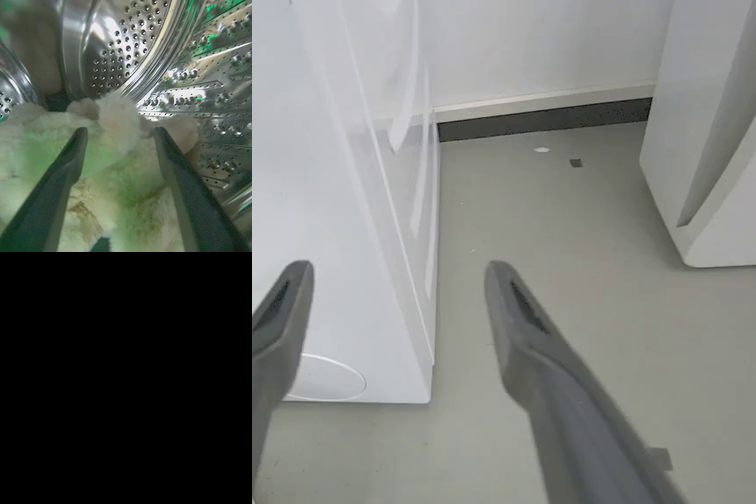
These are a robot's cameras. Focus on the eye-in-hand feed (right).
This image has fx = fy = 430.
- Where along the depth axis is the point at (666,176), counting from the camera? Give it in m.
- Roughly 0.605 m
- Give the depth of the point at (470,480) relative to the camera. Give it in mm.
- Roughly 427 mm
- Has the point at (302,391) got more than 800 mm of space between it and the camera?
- No
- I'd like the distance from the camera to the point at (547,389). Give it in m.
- Roughly 0.081 m
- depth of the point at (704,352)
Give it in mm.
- Roughly 529 mm
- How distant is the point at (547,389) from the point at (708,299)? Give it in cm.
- Roughly 54.1 cm
